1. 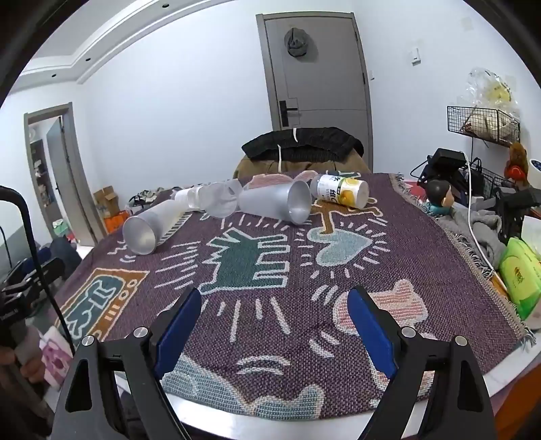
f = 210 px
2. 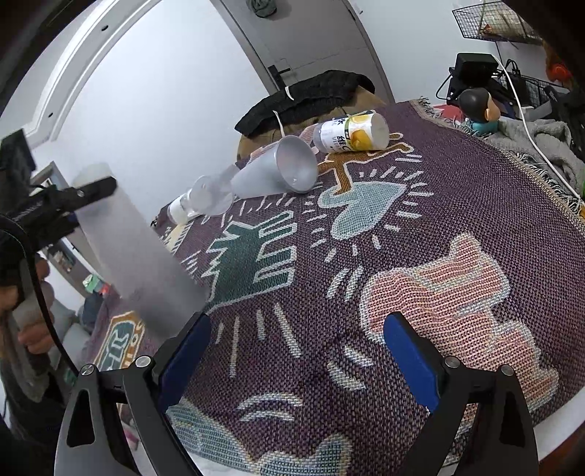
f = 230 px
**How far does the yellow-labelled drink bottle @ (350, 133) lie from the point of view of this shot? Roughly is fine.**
315 mm

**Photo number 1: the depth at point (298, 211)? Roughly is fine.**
402 mm

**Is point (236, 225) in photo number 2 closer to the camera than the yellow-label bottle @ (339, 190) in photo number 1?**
yes

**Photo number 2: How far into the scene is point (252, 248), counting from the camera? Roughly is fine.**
279 mm

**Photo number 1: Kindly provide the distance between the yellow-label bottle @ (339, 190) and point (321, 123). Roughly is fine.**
1477 mm

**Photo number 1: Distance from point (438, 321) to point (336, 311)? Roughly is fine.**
127 mm

